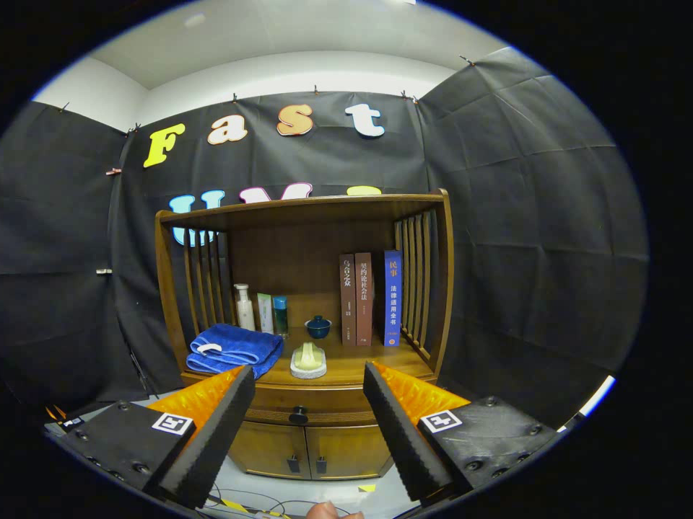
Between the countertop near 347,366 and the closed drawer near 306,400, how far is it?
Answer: About 4.9 inches.
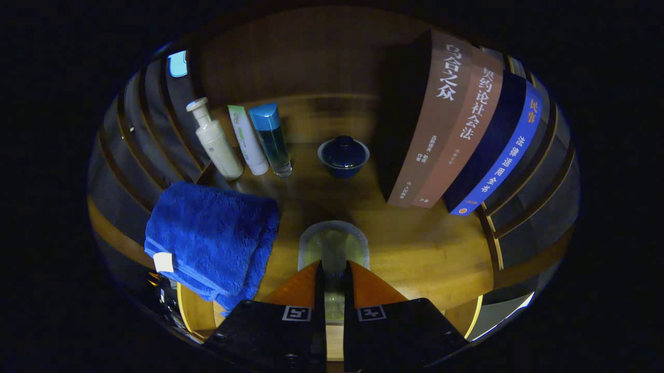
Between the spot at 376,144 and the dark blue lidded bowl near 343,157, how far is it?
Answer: About 5.3 inches.
